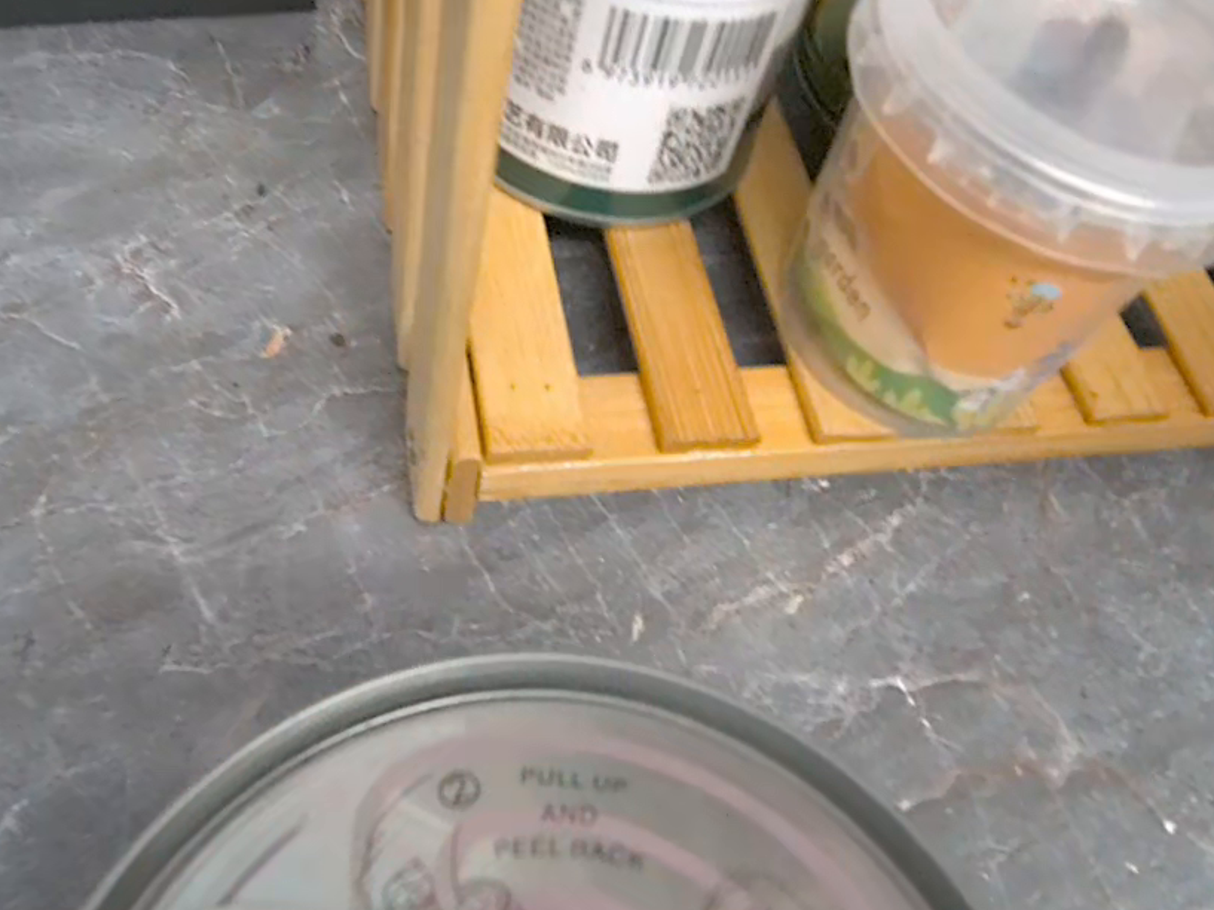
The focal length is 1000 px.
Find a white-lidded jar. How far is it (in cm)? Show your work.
Pixel: (1042, 45)
Edge pixels: (853, 15), (1141, 288)
Apparent size = sqrt((1141 - 853)^2 + (288 - 15)^2) = 397 px
Physical size ≈ 5.7 cm
Depth = focal length * physical size / apparent size = 1000 * 5.7 / 397 = 14.4 cm
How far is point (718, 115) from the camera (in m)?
0.188
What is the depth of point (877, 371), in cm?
18.4
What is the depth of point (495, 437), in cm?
17.8
